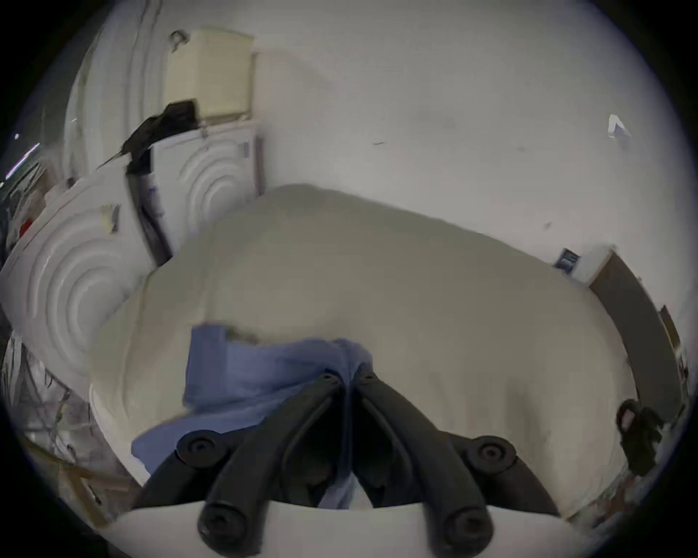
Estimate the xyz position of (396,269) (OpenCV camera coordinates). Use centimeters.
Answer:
(13.3, -2.9, 57.8)

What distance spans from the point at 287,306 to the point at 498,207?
1044 mm

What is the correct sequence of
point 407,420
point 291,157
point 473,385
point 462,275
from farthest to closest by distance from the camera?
point 291,157, point 462,275, point 473,385, point 407,420

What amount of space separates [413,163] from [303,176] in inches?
21.49

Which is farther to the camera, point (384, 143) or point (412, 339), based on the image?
point (384, 143)

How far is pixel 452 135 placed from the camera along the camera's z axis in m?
0.678

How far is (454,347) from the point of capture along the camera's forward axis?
397 mm

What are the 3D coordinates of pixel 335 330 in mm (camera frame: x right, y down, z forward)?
(-29, 101, 407)

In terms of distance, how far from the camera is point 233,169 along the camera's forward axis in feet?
2.663

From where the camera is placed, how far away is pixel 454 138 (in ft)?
2.243

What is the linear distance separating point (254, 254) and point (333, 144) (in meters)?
0.653

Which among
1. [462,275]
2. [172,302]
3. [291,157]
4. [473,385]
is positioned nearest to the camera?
[473,385]

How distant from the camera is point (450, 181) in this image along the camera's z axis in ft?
2.670

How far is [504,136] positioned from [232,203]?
1.334m

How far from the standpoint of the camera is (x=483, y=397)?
0.308 m

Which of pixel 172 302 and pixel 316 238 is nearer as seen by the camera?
pixel 172 302

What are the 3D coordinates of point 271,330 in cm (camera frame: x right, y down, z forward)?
(-15.6, 10.2, 38.9)

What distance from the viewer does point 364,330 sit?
0.412 metres

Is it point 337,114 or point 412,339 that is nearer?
point 412,339

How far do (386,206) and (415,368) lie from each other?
82.0 centimetres

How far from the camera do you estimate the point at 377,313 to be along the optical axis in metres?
0.451

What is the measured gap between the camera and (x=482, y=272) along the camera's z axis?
0.632 m

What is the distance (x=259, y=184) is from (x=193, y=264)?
0.724 meters
